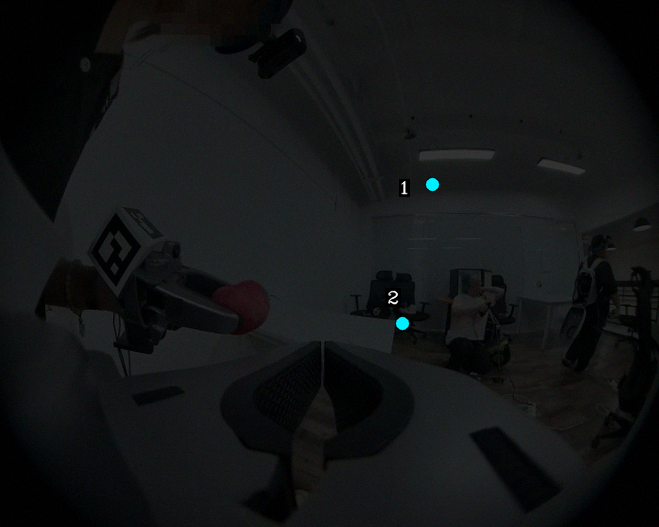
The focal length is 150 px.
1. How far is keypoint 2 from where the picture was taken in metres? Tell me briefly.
The range from the camera to keypoint 2 is 2.7 meters.
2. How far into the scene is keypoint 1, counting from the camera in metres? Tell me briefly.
The range from the camera to keypoint 1 is 2.7 meters.
